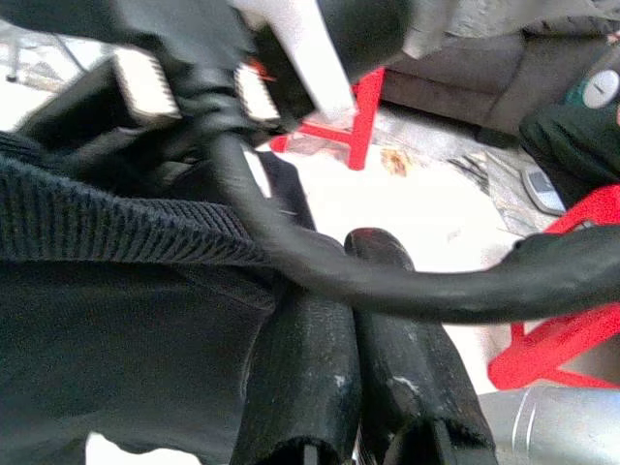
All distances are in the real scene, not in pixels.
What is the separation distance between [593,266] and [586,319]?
789 mm

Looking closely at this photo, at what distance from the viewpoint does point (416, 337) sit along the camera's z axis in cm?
6.3

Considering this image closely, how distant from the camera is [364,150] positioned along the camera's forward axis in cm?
112.5

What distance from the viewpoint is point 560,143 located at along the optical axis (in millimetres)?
814

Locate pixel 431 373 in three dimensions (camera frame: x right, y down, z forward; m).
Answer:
(0.018, 0.022, 0.060)

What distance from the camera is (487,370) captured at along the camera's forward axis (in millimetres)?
857

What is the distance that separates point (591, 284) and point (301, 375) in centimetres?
4.3

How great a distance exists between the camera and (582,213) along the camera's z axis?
772 millimetres

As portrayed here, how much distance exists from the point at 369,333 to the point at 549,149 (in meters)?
0.938

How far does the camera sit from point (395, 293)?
0.060 meters

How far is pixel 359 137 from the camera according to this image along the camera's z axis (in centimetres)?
109.9

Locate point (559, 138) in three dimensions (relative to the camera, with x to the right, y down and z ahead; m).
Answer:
(0.514, -0.195, 0.815)

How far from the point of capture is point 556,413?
36.4 centimetres

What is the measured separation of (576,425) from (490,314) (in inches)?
15.14

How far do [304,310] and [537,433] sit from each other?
1.347ft

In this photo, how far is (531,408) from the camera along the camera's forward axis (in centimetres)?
38.3

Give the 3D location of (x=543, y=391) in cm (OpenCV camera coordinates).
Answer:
(23.2, 16.4, 39.3)
